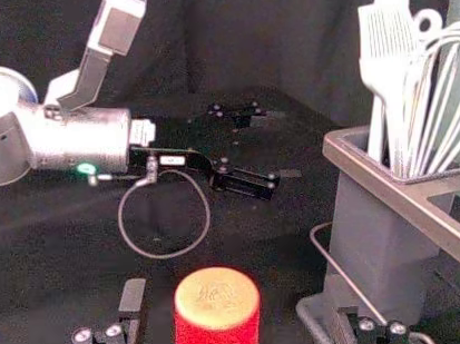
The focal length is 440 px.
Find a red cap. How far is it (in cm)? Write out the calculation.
Position in the image: (217, 321)
Edge pixels: (174, 321), (258, 321)
Size in pixels = 258 - 174 = 84 px
True size ~ 2.8 cm
Depth = focal length * true size / size in pixels = 440 * 2.8 / 84 = 14.7 cm
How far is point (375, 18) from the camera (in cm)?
25.0
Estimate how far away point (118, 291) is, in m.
0.381
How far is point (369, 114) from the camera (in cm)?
91.2
